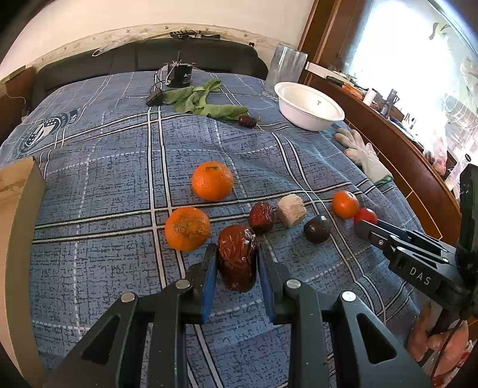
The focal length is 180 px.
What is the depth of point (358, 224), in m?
0.162
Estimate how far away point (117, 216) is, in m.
0.126
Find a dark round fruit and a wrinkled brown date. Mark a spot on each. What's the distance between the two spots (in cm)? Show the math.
Dark round fruit: pixel (317, 229), depth: about 14.8 cm
Wrinkled brown date: pixel (238, 243), depth: about 10.8 cm
Offset in the image plane: about 6.9 cm
Depth offset = 14.8 - 10.8 = 4.0 cm
Total distance = sqrt(offset in the image plane^2 + depth offset^2) = sqrt(6.9^2 + 4.0^2) = 8.0 cm
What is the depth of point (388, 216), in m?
0.193
